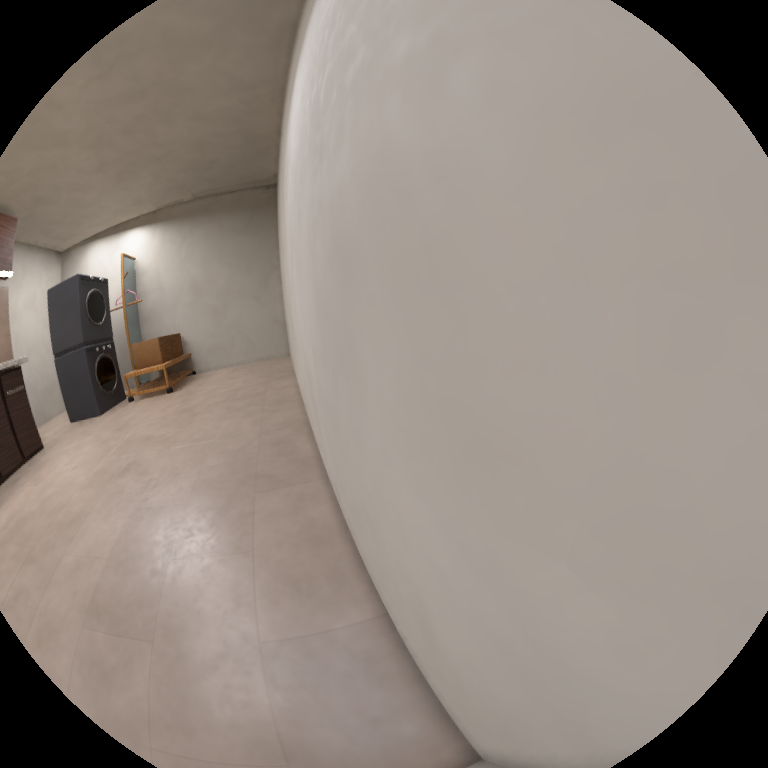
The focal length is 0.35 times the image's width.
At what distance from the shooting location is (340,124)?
17.5 centimetres

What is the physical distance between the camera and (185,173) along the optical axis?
202.0 centimetres

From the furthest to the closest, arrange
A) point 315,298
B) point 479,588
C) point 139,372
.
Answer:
point 139,372, point 315,298, point 479,588

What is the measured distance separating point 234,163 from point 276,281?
1.94m

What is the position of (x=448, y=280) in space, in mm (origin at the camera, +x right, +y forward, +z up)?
(26, 100, 41)

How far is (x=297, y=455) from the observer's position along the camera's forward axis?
45.27 inches

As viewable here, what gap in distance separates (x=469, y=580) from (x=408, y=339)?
143mm

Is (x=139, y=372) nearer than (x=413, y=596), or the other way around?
(x=413, y=596)

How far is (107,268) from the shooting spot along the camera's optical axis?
94.55 inches

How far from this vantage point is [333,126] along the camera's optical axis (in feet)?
0.64

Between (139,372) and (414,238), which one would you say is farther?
(139,372)

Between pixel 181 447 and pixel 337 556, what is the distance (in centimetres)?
122.8

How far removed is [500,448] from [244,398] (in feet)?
7.62

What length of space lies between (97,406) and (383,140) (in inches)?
145.72

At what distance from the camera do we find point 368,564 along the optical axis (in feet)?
1.68

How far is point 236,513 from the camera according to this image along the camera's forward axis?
763 mm

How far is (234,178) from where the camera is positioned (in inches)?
103.53

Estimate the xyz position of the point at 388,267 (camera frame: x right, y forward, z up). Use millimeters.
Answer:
(3, 149, 69)

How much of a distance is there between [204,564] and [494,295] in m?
0.90

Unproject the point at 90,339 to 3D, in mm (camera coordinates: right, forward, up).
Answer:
(-3382, 1721, 513)

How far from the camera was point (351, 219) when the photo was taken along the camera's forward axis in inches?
7.69

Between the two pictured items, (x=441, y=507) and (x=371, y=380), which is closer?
(x=441, y=507)

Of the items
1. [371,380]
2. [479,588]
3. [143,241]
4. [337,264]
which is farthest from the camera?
[143,241]
